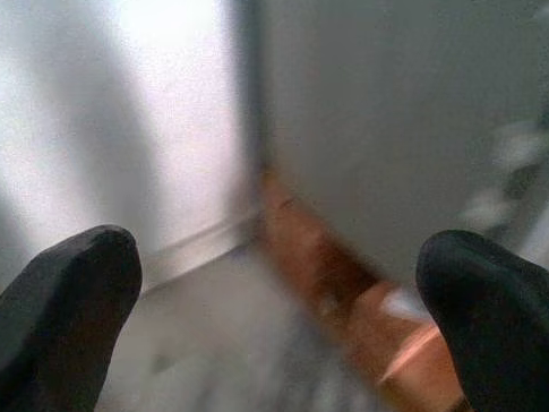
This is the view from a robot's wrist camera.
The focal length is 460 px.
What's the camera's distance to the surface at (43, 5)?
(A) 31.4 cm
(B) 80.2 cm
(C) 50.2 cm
C
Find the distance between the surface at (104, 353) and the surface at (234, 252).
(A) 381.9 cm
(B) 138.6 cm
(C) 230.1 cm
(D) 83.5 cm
D
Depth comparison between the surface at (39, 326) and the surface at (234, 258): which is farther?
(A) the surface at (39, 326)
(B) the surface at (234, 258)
B
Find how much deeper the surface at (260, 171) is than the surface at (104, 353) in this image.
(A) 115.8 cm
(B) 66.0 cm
B
